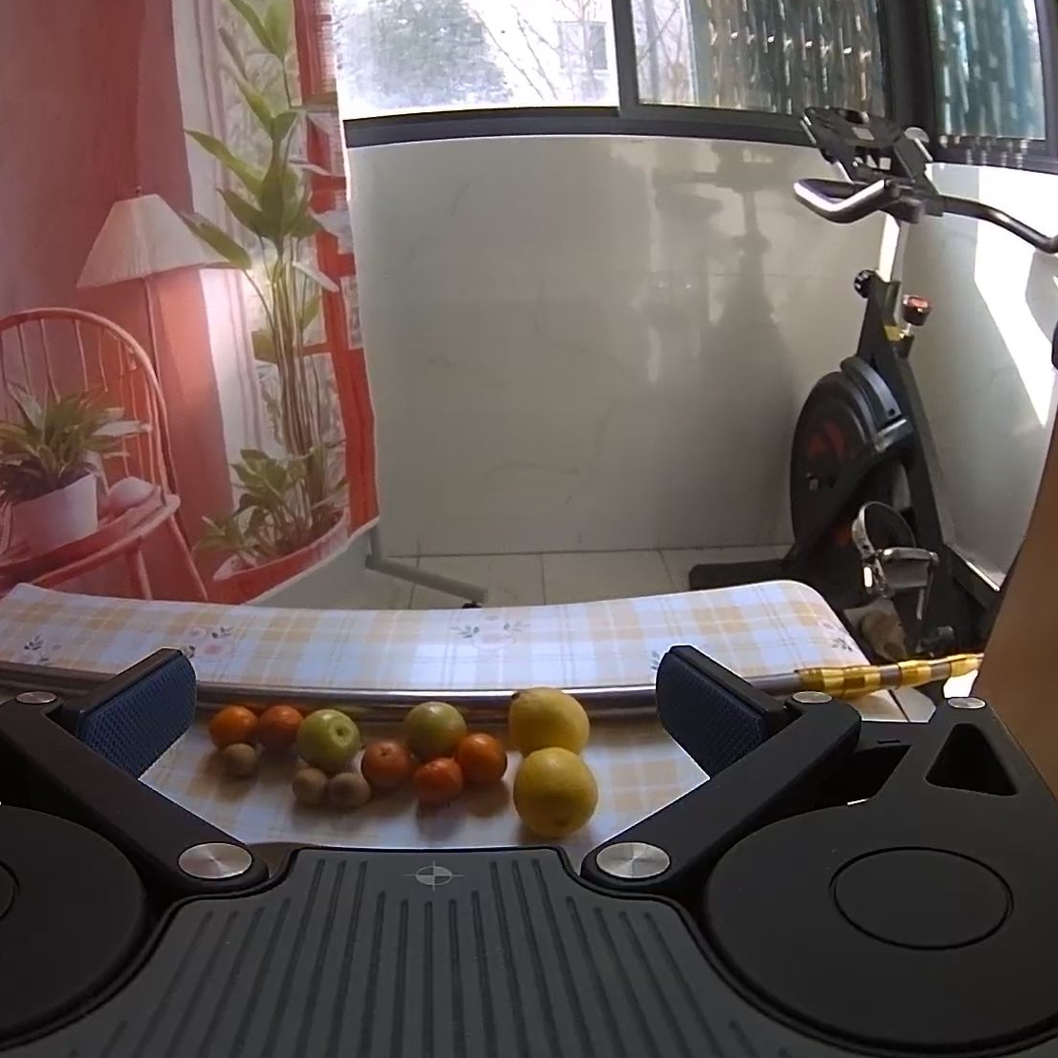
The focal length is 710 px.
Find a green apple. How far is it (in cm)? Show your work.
Pixel: (328, 738)
Edges: (300, 725), (356, 754)
Apparent size = sqrt((356 - 300)^2 + (754 - 725)^2) = 63 px
Real size: about 4.6 cm
Distance from the camera = focal length * real size / apparent size = 710 * 4.6 / 63 = 51.8 cm
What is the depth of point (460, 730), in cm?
49.8
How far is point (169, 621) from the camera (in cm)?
71.0
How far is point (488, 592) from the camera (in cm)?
159.4
